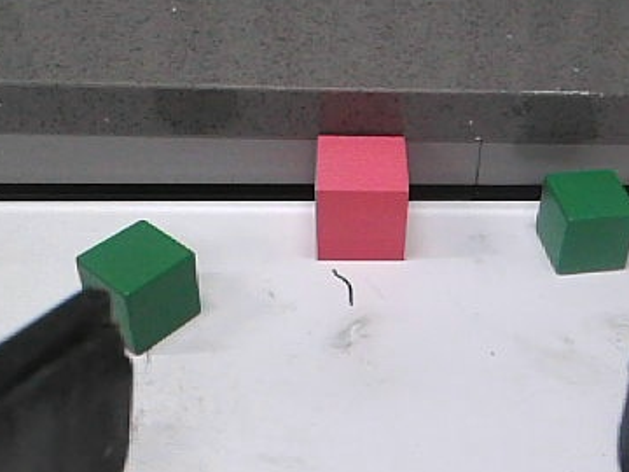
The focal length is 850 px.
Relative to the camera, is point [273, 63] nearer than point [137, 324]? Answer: No.
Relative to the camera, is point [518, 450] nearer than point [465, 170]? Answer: Yes.
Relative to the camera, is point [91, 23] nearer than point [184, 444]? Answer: No.
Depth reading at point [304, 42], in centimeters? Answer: Approx. 61.4 centimeters.
